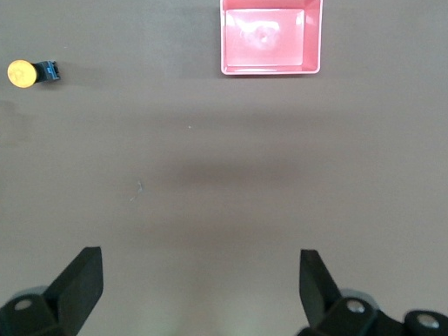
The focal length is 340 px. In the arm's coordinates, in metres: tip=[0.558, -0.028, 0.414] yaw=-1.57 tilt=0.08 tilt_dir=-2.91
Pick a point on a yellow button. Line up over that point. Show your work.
Yellow button: pixel (22, 73)
Where the gripper would land: (213, 122)
Offset right in the picture ~ -0.268 m
Offset up in the picture ~ 0.087 m
Picture right, in the arm's axes = (cos(yaw), sin(yaw)) = (cos(-1.57), sin(-1.57)) = (0.001, -1.000)
Picture up, in the arm's axes = (-sin(yaw), cos(yaw)) = (1.000, 0.001)
Move = offset right * picture right + offset up * picture up = -0.268 * (0.001, -1.000) + 0.087 * (1.000, 0.001) = (0.087, 0.268) m
New position = tip + move = (0.558, -0.028) + (0.087, 0.268) = (0.645, 0.240) m
Length of the move = sqrt(0.087**2 + 0.268**2) = 0.282 m
Lined up to begin with (within 0.02 m)? 0.282 >= 0.02, so no
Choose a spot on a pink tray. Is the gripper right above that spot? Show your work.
Pink tray: pixel (270, 31)
Where the gripper would land: (213, 122)
Offset right in the picture ~ 0.094 m
Offset up in the picture ~ 0.148 m
Picture right, in the arm's axes = (cos(yaw), sin(yaw)) = (cos(-1.57), sin(-1.57)) = (0.001, -1.000)
Picture up, in the arm's axes = (-sin(yaw), cos(yaw)) = (1.000, 0.001)
Move = offset right * picture right + offset up * picture up = 0.094 * (0.001, -1.000) + 0.148 * (1.000, 0.001) = (0.148, -0.094) m
New position = tip + move = (0.558, -0.028) + (0.148, -0.094) = (0.706, -0.122) m
Length of the move = sqrt(0.148**2 + (-0.094)**2) = 0.175 m
Lined up (within 0.02 m)? 0.175 >= 0.02, so no
